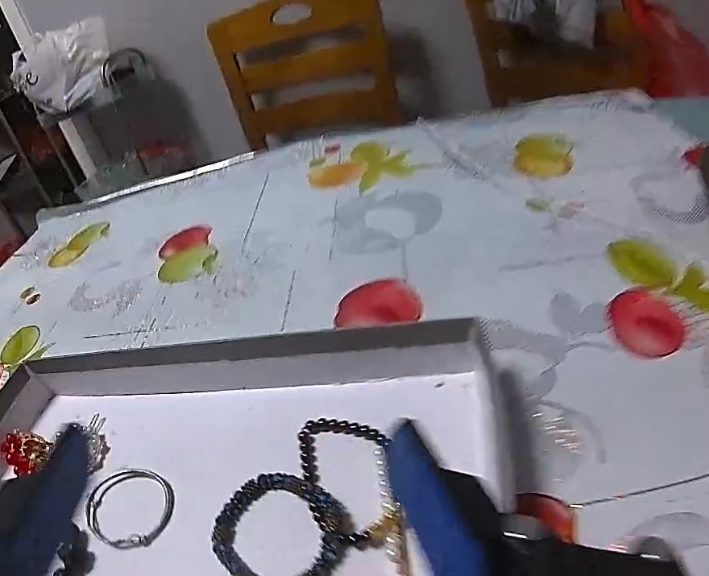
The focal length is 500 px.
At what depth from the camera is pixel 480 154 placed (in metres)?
0.441

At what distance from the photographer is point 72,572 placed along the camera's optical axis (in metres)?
0.185

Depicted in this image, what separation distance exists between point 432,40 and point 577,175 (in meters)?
0.890

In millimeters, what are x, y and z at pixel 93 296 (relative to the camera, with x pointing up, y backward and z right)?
(-7, -399, -232)

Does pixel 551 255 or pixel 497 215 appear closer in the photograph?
pixel 551 255

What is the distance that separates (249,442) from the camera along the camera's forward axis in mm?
241

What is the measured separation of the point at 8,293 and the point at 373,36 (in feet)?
2.908

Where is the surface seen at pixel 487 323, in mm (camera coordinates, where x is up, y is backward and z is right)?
(-20, -281, 78)

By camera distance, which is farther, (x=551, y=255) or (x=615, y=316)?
(x=551, y=255)

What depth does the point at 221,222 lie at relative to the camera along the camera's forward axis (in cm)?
44.7

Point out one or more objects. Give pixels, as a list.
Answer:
- dark bracelet (282, 536)

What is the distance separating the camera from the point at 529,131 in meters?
0.459

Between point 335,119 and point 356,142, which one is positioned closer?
point 356,142

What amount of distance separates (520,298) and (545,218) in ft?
0.293

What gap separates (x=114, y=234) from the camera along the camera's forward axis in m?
0.489

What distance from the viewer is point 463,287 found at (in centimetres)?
30.9

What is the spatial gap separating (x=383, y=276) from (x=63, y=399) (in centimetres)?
23.6

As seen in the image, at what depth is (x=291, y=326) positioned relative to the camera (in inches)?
12.37
